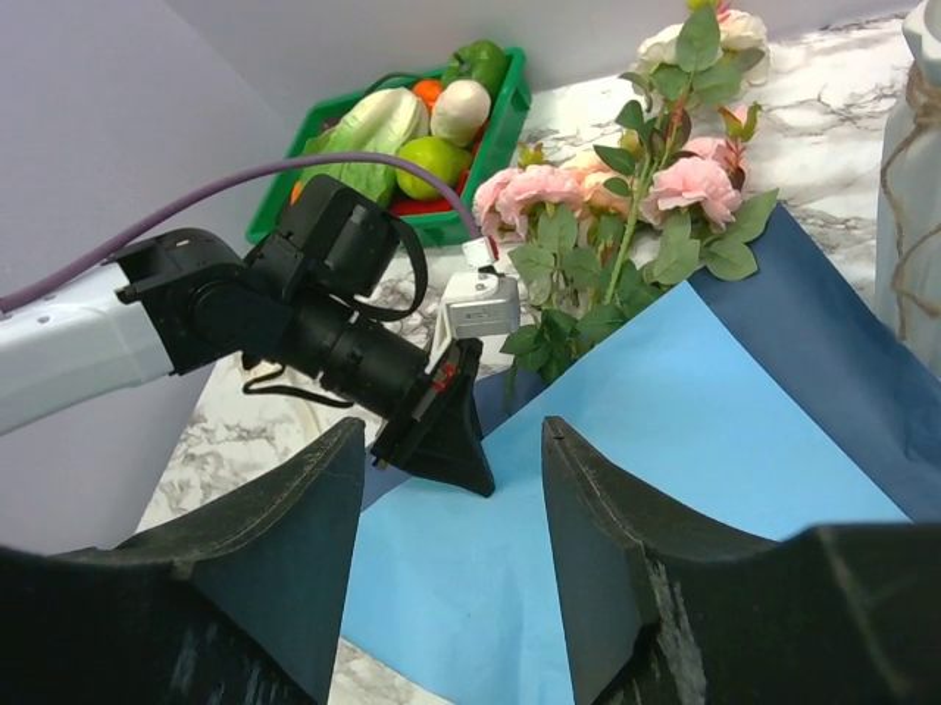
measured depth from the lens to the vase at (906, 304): 311 mm
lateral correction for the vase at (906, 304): 243 mm to the right
